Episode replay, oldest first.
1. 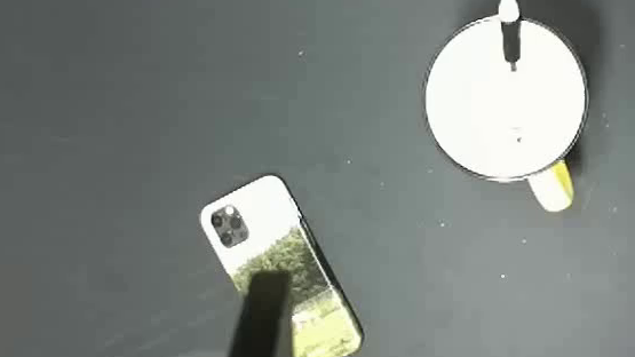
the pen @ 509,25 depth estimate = 0.46 m
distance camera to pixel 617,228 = 0.56 m
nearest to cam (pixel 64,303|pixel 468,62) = Pixel 468,62
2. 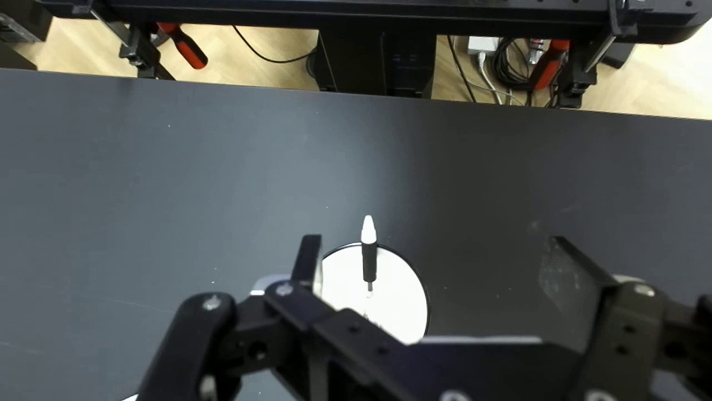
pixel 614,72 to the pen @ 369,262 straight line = 1.28 m
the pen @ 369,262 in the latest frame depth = 0.29 m
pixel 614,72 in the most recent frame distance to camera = 1.23 m
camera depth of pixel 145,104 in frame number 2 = 0.46 m
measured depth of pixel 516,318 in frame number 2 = 0.36 m
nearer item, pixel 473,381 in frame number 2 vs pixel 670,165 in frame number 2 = Pixel 473,381 in frame number 2
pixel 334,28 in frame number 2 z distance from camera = 0.43 m
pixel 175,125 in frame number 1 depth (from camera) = 0.65 m
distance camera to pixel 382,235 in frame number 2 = 0.39 m
